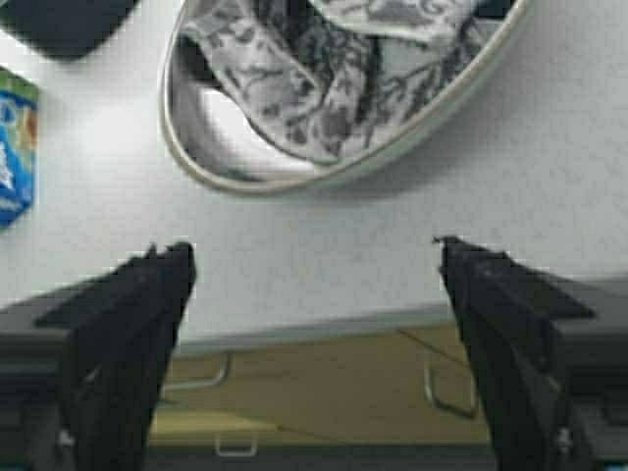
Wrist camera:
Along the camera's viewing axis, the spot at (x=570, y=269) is 25.1 cm out.
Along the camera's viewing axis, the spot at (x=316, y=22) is 40.4 cm out.
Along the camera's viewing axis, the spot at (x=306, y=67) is 38.7 cm out.
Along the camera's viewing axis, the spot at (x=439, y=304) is 28.2 cm out.
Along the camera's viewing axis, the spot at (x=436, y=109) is 28.3 cm out.
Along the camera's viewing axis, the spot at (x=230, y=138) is 38.2 cm out.
